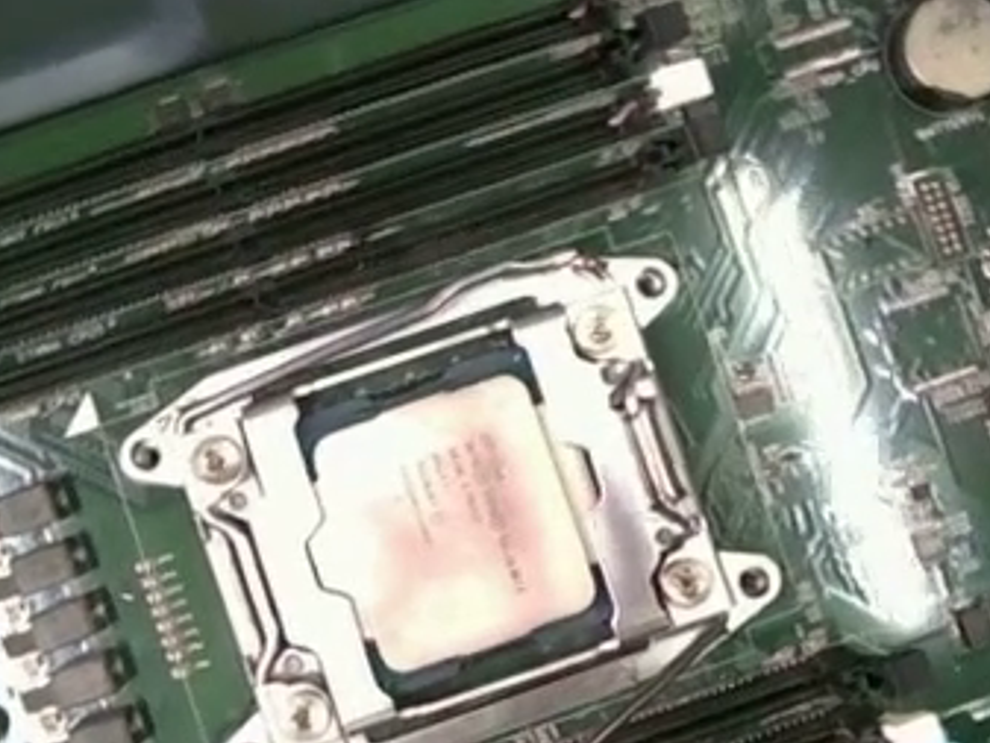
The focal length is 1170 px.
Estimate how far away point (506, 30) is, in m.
0.21
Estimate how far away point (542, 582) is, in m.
0.20
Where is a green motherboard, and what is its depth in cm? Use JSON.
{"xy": [962, 295], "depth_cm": 21.1}
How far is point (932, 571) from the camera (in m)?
0.21
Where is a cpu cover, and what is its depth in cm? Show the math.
Pixel: (624, 497)
Edge pixels: (227, 602), (677, 440)
Apparent size = √((677 - 227)² + (602 - 440)²) = 478 px
Real size ≈ 8.3 cm
Depth = focal length × real size / apparent size = 1170 × 8.3 / 478 = 20.3 cm
